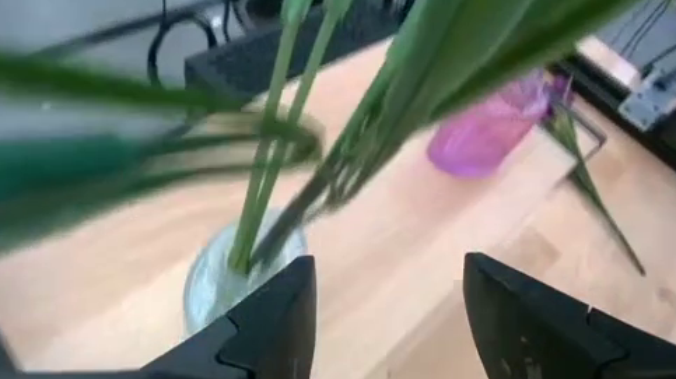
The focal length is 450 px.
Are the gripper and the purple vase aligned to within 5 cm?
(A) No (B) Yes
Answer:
A
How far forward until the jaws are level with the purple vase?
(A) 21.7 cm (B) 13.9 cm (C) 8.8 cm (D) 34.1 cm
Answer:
A
